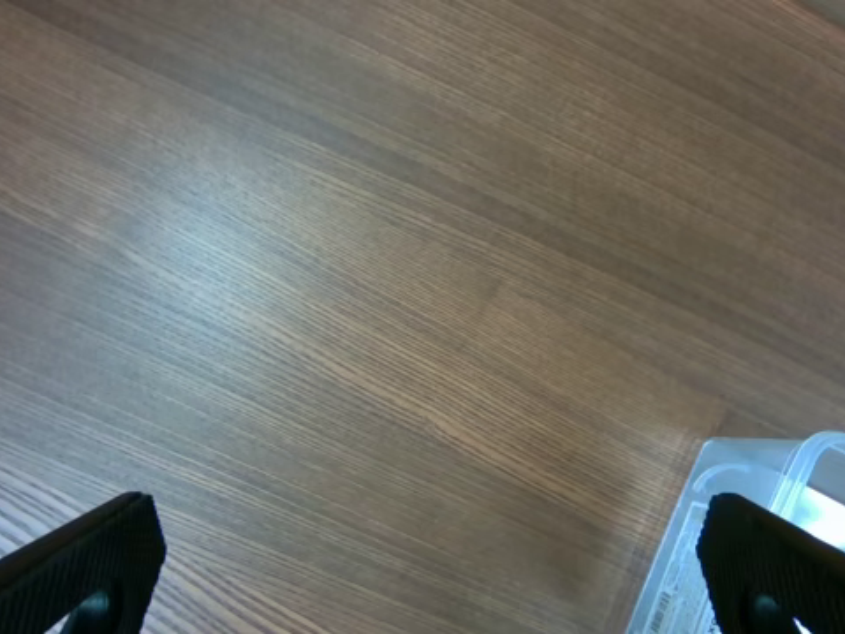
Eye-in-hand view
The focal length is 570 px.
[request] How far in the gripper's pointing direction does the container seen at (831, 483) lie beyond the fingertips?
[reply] 20.4 centimeters
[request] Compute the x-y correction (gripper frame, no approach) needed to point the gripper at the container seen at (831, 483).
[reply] right: 24.8 centimeters, then down: 17.6 centimeters
